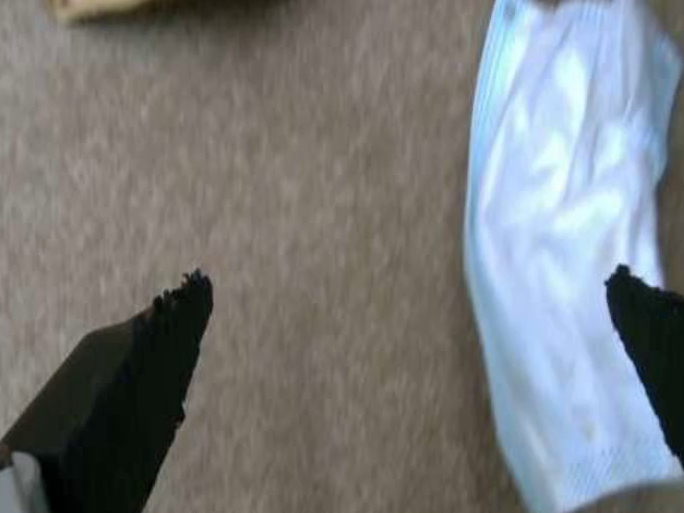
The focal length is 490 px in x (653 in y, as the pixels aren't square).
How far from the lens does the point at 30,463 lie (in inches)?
2.71

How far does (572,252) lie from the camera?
15.3 cm

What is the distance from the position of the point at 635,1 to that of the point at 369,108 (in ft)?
0.352

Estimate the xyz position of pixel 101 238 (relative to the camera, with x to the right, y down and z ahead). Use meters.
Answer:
(-0.100, -0.005, 0.209)

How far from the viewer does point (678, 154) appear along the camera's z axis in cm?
18.2

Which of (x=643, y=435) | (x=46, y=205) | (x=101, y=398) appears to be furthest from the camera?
(x=46, y=205)

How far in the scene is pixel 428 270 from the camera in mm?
184

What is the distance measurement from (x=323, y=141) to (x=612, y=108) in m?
0.110

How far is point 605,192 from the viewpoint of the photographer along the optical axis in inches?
6.14

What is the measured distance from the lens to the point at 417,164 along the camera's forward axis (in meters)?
0.199

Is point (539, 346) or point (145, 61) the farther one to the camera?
point (145, 61)

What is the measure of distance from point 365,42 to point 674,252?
0.141 metres

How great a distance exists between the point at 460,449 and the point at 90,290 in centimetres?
15.3

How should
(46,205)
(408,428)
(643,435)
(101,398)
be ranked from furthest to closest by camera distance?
(46,205)
(408,428)
(643,435)
(101,398)

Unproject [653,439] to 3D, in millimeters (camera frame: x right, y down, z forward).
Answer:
(94, 41, 137)

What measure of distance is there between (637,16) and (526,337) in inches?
4.16

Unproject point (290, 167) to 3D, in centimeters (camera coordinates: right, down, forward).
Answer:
(-2.1, -2.8, 20.7)

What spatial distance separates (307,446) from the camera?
0.169 m

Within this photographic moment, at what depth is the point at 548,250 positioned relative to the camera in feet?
0.507

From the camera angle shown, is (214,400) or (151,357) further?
(214,400)

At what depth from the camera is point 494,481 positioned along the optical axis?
157 mm

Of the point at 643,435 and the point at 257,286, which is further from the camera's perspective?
the point at 257,286

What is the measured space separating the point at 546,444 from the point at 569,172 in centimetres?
6.9
